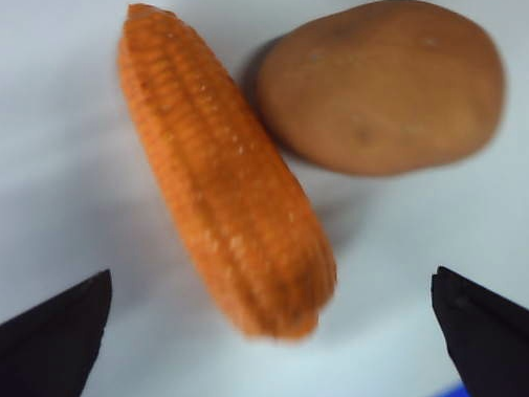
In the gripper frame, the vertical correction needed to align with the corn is 24 mm up.
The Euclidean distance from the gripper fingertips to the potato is 74 mm.
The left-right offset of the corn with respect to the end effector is 16 mm to the left.
